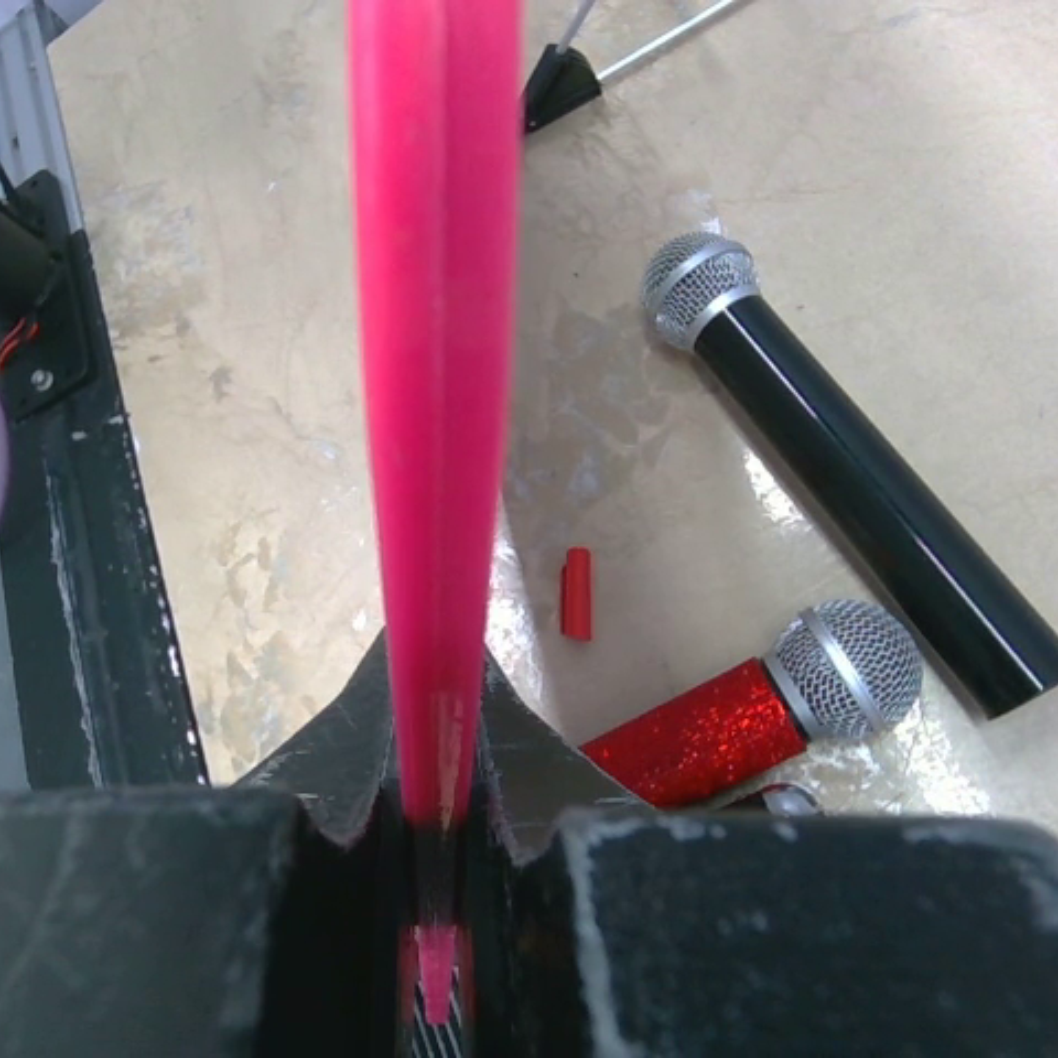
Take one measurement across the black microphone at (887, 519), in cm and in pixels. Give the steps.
Physical size ≈ 22.3 cm
Edge pixels: (665, 246), (1032, 697)
Apparent size = √((1032 − 665)² + (697 − 246)²) = 581 px
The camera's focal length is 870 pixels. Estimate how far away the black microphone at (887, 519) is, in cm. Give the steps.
Depth = focal length × physical size / apparent size = 870 × 22.3 / 581 = 33.4 cm
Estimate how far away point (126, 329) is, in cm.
56.0
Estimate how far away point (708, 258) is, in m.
0.359
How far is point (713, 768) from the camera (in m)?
0.316
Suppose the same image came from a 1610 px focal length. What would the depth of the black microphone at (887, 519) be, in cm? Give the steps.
Depth = focal length × physical size / apparent size = 1610 × 22.3 / 581 = 61.8 cm
